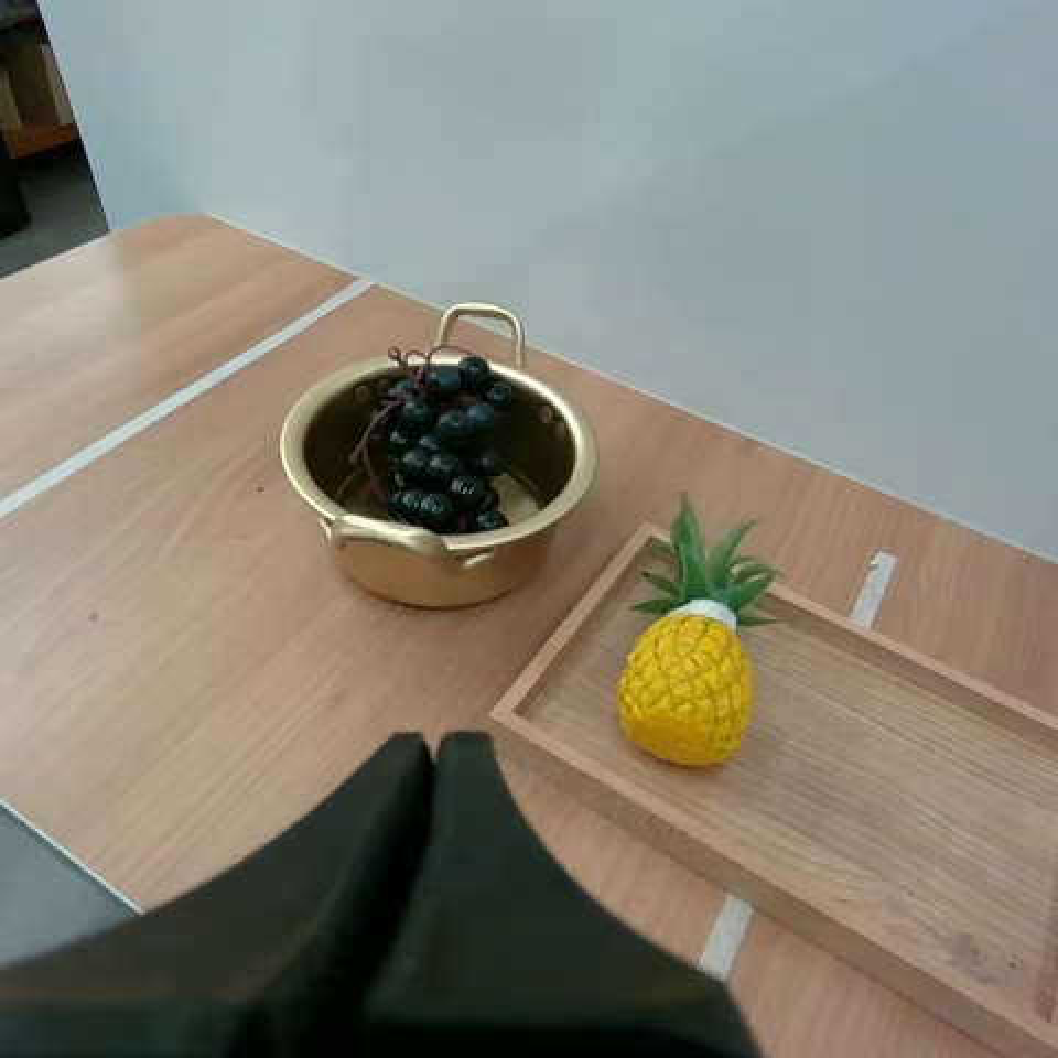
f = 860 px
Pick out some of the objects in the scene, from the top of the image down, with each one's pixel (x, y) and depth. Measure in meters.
1. gold metal pot: [549, 448], 0.487 m
2. black grape bunch: [428, 450], 0.470 m
3. yellow toy pineapple: [686, 682], 0.363 m

